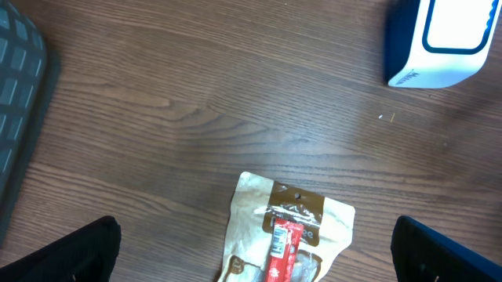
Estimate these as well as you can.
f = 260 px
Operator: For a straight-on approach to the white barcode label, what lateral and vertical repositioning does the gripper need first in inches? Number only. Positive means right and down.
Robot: [1.3, 6.5]
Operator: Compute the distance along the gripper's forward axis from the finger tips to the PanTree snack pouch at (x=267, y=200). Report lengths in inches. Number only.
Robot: 7.5
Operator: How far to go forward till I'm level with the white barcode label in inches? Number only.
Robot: 6.1
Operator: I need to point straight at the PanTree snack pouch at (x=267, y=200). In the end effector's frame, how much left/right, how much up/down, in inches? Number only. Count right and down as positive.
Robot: [0.8, 5.5]
